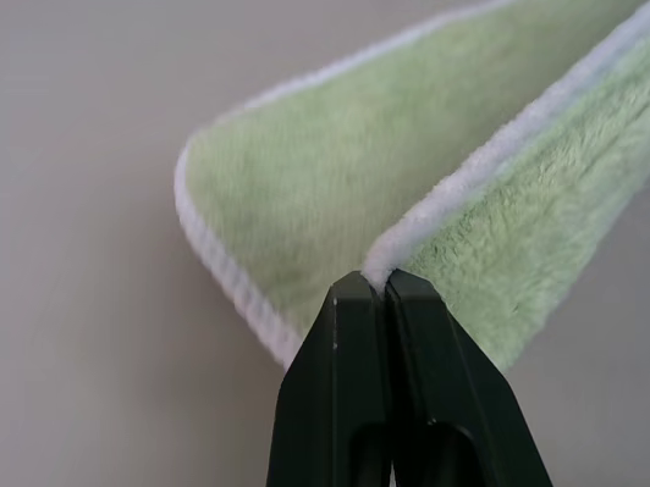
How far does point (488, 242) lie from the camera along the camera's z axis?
0.370 ft

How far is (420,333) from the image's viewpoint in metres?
0.07

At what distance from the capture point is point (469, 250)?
11.1cm

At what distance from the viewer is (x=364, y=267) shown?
94 mm

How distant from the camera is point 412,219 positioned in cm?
9.2

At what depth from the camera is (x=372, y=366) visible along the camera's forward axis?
65mm

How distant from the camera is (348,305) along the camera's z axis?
7.6 cm

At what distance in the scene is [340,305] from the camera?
0.248ft
